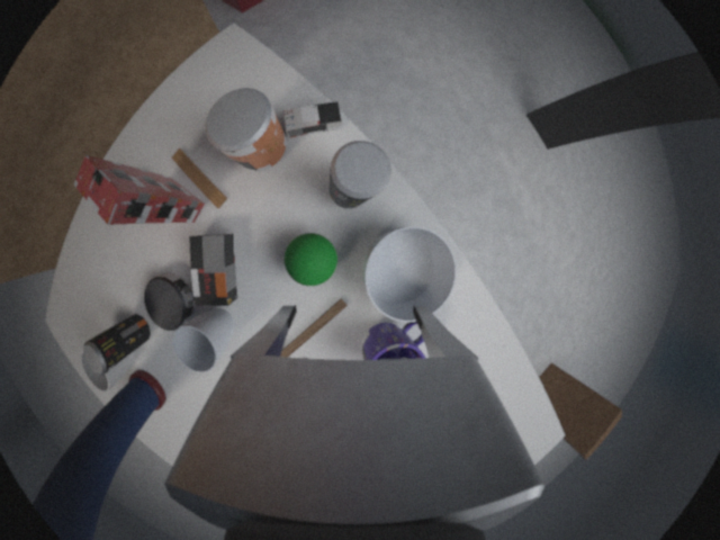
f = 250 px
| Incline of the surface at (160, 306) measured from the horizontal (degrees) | 0 degrees |
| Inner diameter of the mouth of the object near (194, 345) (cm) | 6.1 centimeters |
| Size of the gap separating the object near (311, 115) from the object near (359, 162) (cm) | 6.3 centimeters |
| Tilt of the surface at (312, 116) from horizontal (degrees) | 0 degrees |
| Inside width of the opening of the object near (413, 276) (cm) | 11.6 centimeters |
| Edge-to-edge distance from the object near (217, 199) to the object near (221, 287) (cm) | 3.6 centimeters |
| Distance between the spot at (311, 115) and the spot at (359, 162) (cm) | 14.8 centimeters |
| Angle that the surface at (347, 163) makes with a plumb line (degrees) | 90 degrees |
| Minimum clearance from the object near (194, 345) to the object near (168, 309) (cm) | 2.0 centimeters |
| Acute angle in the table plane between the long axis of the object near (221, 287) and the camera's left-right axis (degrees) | 89 degrees |
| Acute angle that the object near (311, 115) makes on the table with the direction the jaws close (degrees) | 10 degrees |
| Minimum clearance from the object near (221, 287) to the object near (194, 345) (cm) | 1.1 centimeters |
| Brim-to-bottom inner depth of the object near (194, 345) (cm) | 8.8 centimeters |
